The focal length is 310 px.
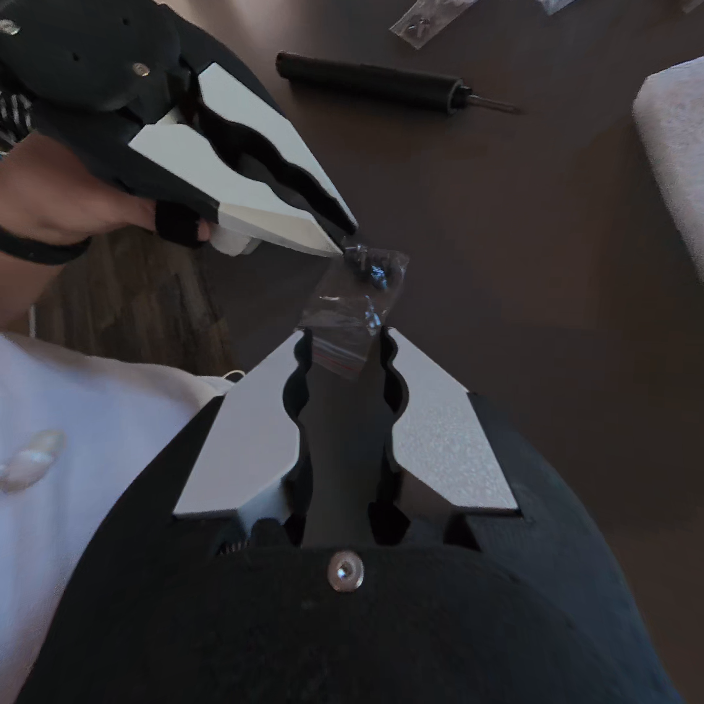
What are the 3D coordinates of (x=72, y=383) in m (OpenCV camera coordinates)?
(-0.158, 0.018, 0.173)

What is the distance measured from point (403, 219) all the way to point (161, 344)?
1924mm

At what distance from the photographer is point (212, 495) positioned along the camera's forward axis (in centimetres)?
6.5

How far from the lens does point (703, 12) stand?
15.0cm

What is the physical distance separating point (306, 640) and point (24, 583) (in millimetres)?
154

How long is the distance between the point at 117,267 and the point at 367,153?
8.325 ft

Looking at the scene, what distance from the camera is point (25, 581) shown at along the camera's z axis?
0.120 meters

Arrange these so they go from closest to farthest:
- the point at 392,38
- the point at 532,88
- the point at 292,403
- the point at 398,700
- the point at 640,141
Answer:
the point at 398,700, the point at 292,403, the point at 640,141, the point at 532,88, the point at 392,38

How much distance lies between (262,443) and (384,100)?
9.13 inches

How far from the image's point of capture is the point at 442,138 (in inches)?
7.11

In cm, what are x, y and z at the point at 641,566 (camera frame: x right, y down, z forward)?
(9.6, 7.1, 10.2)

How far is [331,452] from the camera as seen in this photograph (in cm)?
14.8

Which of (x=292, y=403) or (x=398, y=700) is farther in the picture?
(x=292, y=403)

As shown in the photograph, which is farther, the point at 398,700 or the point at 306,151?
the point at 306,151

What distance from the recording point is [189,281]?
5.968ft

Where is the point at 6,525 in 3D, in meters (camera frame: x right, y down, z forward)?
(-0.140, 0.071, 0.123)

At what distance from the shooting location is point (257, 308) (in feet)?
0.625

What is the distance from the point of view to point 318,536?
0.139 m

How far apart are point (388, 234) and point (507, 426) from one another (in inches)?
5.02

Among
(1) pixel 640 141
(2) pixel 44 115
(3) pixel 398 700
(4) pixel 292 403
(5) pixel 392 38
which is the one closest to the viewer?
(3) pixel 398 700

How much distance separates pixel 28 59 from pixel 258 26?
0.255m

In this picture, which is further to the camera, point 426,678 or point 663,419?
point 663,419

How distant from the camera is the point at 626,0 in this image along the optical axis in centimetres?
16.5
